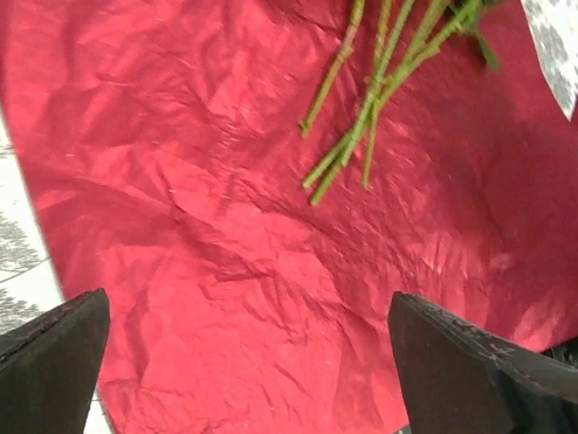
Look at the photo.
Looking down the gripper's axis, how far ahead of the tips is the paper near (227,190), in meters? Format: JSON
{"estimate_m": 0.181}
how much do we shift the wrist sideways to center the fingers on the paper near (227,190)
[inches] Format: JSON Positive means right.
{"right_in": -0.8}
